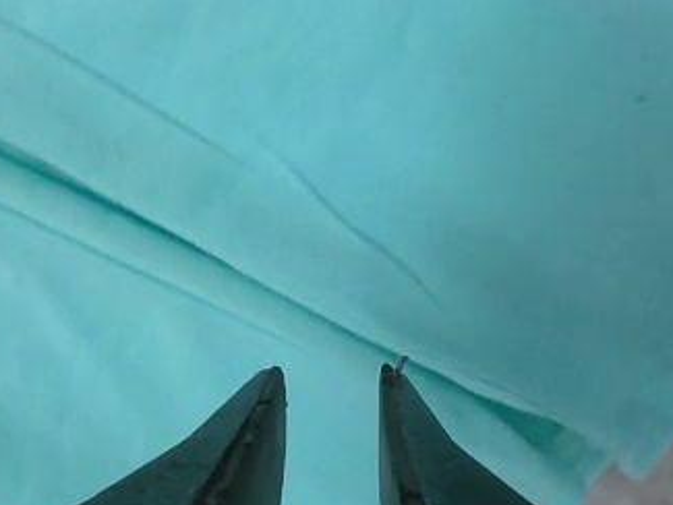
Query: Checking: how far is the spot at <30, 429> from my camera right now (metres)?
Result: 0.234
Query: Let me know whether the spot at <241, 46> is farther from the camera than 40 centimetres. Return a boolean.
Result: False
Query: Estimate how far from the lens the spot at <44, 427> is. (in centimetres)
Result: 23.4
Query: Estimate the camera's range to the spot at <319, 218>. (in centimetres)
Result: 20.9
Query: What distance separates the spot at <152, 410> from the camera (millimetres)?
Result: 232
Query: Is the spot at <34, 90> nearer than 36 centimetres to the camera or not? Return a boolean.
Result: True
